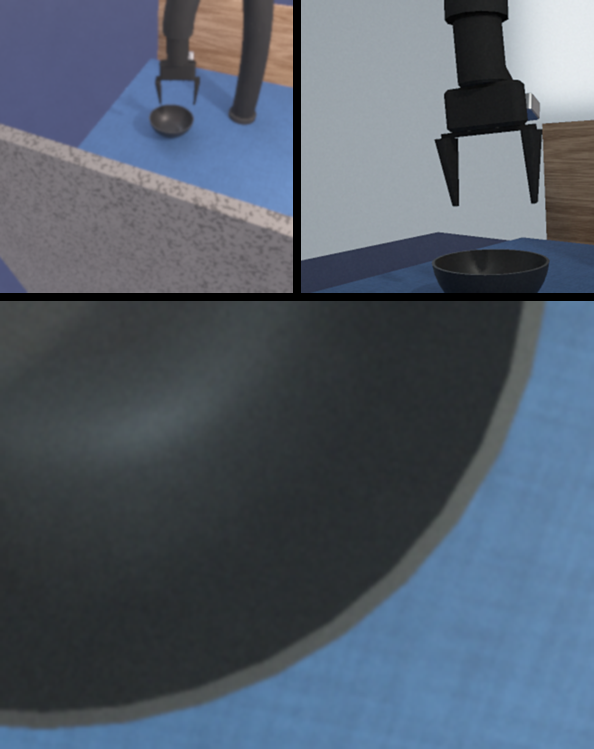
> Looking at this photo, what's the depth of the spot at pixel x=553, y=575 (cm)? Answer in a sentence.
In camera coordinates, the spot at pixel x=553, y=575 has a depth of 25.5 cm.
> When you look at this photo, can you tell me which of the two, the spot at pixel x=363, y=672 or the spot at pixel x=288, y=550, is positioned farther away from the camera that took it? Answer in a sentence.
Checking the spot at pixel x=363, y=672 against the spot at pixel x=288, y=550, the farther from the camera turns out to be the spot at pixel x=363, y=672.
> i need the depth for the spot at pixel x=180, y=416
[cm] Answer in a sentence.
In camera coordinates, the spot at pixel x=180, y=416 has a depth of 22.5 cm.
> what depth is the spot at pixel x=542, y=628 at
[cm] Answer in a sentence.
The picture puts the spot at pixel x=542, y=628 at a depth of 26.0 cm.
> the depth at the spot at pixel x=492, y=628 (cm)? Answer in a sentence.
The z-distance from the camera to the spot at pixel x=492, y=628 is 25.9 cm.
> Distance from the spot at pixel x=492, y=628 to the spot at pixel x=288, y=550 (cm)? Answer in a sentence.
From the spot at pixel x=288, y=550 to the spot at pixel x=492, y=628 it is 6.7 cm.
> Could you tell me how far apart the spot at pixel x=542, y=628 and the spot at pixel x=180, y=416 really are (cm)? Answer in a sentence.
The real-world distance between the spot at pixel x=542, y=628 and the spot at pixel x=180, y=416 is approximately 8.7 cm.
